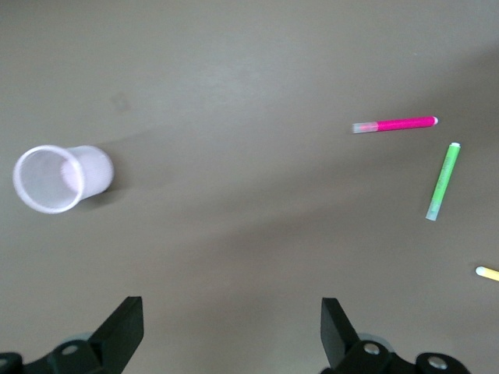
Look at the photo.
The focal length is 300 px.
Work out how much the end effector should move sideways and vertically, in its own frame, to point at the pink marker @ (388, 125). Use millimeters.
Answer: Shift 222 mm to the right and 137 mm up.
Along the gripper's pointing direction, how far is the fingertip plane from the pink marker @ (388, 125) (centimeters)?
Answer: The pink marker @ (388, 125): 31.7 cm.
